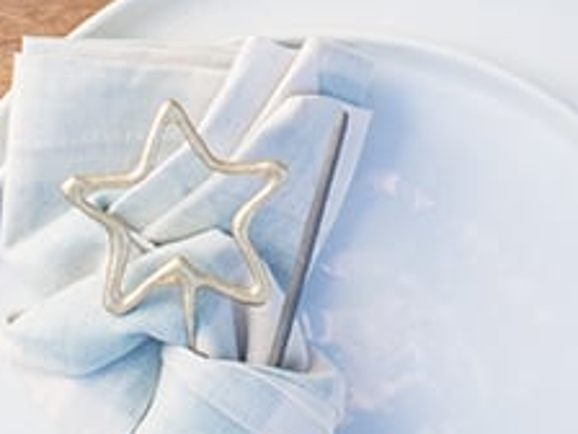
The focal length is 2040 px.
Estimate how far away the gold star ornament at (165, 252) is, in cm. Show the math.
Opposite edges: (185, 109), (187, 341)
Physical size ≈ 7.4 cm
Apparent size = sqrt((187 - 185)^2 + (341 - 109)^2) = 232 px
Distance = focal length * physical size / apparent size = 2040 * 7.4 / 232 = 65.1 cm
